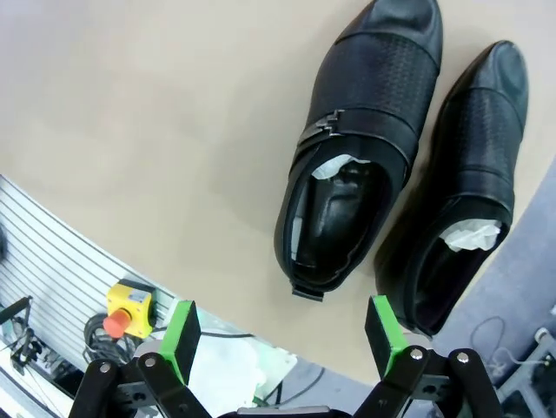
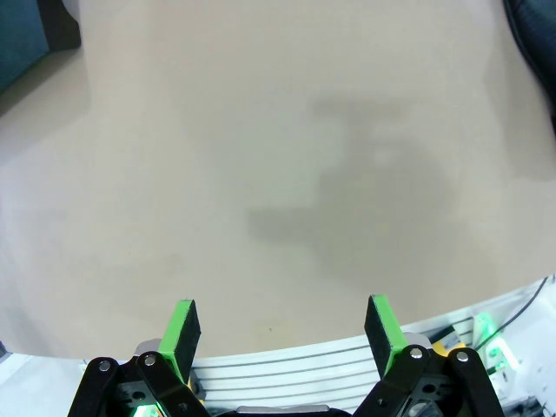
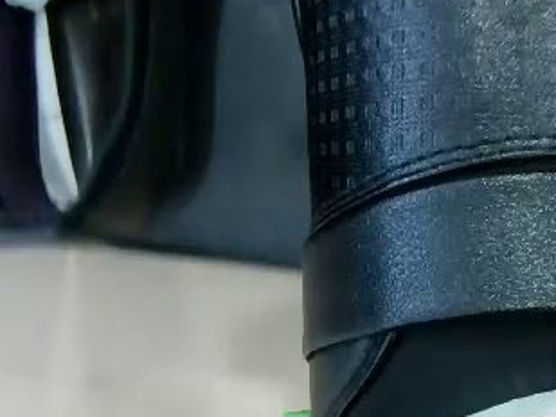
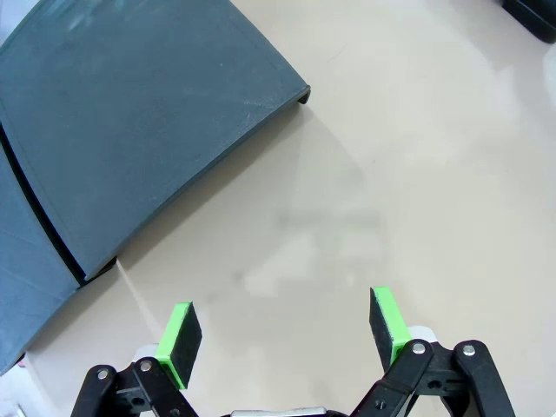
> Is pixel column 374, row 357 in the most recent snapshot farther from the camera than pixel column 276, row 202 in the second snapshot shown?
No
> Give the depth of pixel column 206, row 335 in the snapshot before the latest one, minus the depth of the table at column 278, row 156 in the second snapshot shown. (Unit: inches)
2.1
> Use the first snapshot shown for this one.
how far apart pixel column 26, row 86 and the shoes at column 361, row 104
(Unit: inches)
15.7
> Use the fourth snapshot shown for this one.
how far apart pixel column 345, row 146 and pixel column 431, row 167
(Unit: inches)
2.9
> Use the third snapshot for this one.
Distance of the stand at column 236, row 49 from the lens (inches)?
10.4
